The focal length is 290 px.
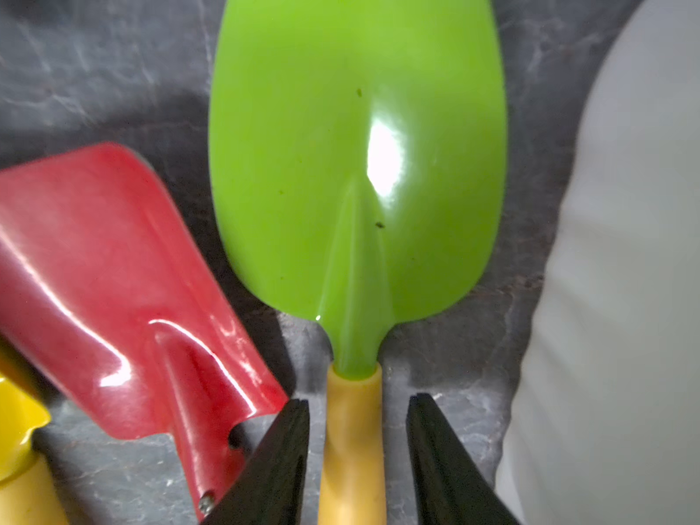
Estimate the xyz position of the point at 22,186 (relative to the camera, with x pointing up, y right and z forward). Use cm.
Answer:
(1.6, -7.5, 6.9)

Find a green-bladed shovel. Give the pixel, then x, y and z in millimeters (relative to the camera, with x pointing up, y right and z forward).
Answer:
(354,182), at (19, 1, 72)

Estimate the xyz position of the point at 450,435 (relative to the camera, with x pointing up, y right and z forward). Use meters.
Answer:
(-0.043, 0.027, 0.079)

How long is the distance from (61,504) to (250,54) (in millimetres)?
187

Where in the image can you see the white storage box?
(672,272)

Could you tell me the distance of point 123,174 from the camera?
0.228 ft

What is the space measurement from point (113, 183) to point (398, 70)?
70 millimetres

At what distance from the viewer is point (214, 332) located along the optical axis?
9.0cm

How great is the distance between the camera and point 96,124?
0.078 meters

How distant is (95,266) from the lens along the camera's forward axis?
0.260 ft

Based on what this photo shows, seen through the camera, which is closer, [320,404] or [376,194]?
[376,194]

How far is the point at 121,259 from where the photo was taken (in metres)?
0.079

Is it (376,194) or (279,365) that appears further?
(279,365)

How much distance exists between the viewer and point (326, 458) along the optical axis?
3.53 inches

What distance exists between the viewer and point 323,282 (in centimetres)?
8.2

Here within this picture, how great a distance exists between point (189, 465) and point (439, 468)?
0.082 m

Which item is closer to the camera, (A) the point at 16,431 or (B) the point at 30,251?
(B) the point at 30,251

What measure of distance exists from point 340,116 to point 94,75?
0.208ft

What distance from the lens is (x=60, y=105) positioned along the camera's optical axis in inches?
3.03
